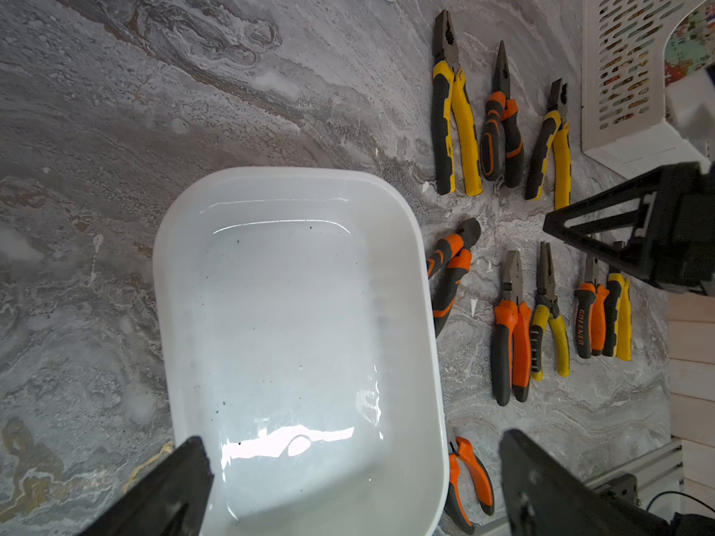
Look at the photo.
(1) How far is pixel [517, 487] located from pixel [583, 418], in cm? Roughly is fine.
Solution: 45 cm
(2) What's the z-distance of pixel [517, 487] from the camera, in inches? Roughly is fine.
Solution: 3 in
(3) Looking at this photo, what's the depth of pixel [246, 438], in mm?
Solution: 207 mm
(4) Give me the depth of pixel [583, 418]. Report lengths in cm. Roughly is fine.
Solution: 42 cm
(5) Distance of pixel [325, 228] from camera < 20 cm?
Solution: Nope
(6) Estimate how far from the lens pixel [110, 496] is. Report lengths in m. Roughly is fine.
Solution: 0.17 m
